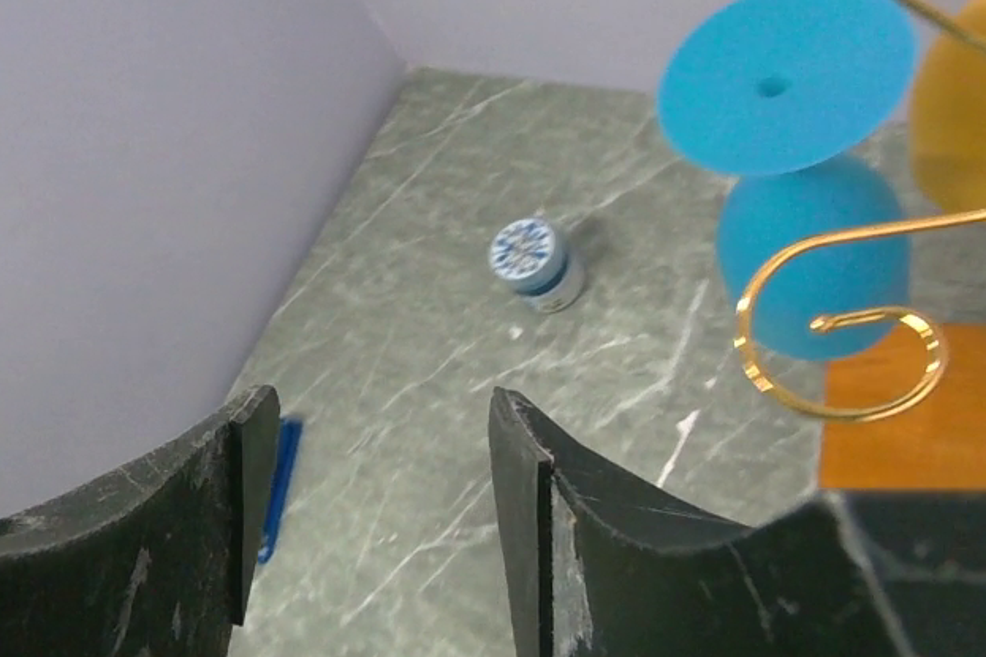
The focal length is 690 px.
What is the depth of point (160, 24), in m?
0.67
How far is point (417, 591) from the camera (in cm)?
60.2
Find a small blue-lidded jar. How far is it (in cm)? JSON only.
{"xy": [534, 263], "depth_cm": 58.2}
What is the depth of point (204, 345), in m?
0.82
